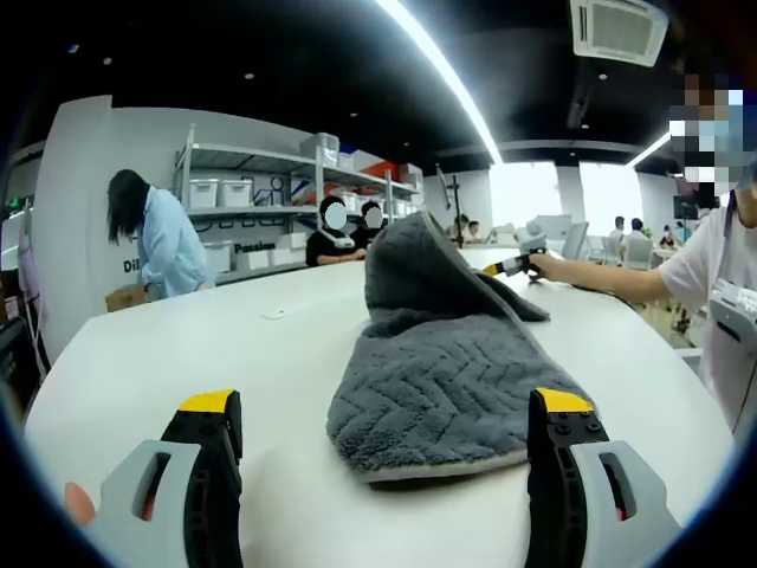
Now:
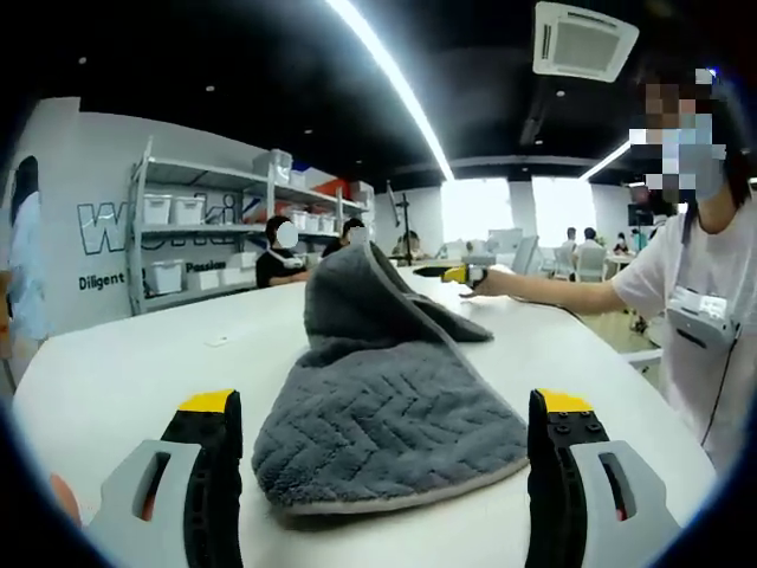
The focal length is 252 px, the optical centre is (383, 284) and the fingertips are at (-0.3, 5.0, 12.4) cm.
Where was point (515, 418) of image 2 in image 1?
[577, 388]
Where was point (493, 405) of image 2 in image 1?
[557, 376]
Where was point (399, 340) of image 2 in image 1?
[463, 313]
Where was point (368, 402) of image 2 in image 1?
[447, 367]
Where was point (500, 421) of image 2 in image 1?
[565, 390]
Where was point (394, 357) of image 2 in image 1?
[464, 327]
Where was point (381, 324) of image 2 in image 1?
[444, 298]
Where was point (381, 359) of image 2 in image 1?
[451, 328]
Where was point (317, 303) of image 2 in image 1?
[378, 277]
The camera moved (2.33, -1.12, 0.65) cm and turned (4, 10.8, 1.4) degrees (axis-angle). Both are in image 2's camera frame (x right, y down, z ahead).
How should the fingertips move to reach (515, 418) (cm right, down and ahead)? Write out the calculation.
In image 1: (577, 388)
Lens distortion: large, but it mostly cancels out here
Without the rotation = (577, 388) rotated by (-4, -10.8, -1.4) degrees = (517, 392)
Parallax in y = 392 − 418 = -26 px
Pixels from centre = 392 − 284 = 108 px
Depth = (focal length × move down − pixels from centre × move ahead) ÷ parallax = (252 × (-1.12) − 108 × 0.65) ÷ (-26) = (-282.24 − 70.2) ÷ (-26) = -352.44 ÷ (-26) = 13.6 cm
Right of the camera ≈ 9.0 cm
Down from the camera ≈ 9.2 cm
Offset = (right, down, depth) − fingertips = (9.0, 9.2, 13.6) − (-0.3, 5.0, 12.4) = (9.3, 4.2, 1.2) cm
Between the fingers? no
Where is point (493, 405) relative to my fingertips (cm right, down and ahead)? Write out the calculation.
In image 1: (557, 376)
Lens distortion: large, but it mostly cancels out here
Without the rotation = (557, 376) rotated by (-4, -10.8, -1.4) degrees = (500, 382)
Parallax in y = 382 − 405 = -23 px
Pixels from centre = 382 − 284 = 98 px
Depth = (focal length × move down − pixels from centre × move ahead) ÷ parallax = (252 × (-1.12) − 98 × 0.65) ÷ (-23) = (-282.24 − 63.7) ÷ (-23) = -345.94 ÷ (-23) = 15.0 cm
Right of the camera ≈ 7.8 cm
Down from the camera ≈ 8.5 cm
Offset = (right, down, depth) − fingertips = (7.8, 8.5, 15.0) − (-0.3, 5.0, 12.4) = (8.1, 3.5, 2.6) cm
Between the fingers? no
